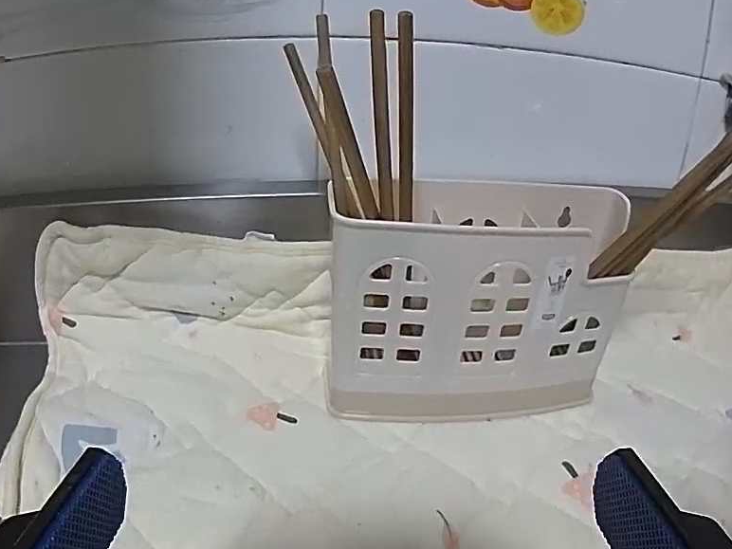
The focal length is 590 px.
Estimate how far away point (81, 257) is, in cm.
37.6
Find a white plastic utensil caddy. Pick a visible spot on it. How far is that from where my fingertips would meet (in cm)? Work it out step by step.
Where the fingertips would meet: at (358, 442), depth ≈ 13.1 cm
White plastic utensil caddy: at (472, 307), depth ≈ 33.5 cm
Ahead = object depth - fingertip depth = 33.5 - 13.1 = 20.4 cm
Right of the fingertips ≈ 6.6 cm
Down from the fingertips ≈ -2.4 cm
Total distance = sqrt(ahead^2 + right^2 + down^2) = sqrt(20.4^2 + 6.6^2 + (-2.4)^2) = 21.6 cm
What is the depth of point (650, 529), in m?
0.09
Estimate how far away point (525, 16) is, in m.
0.39
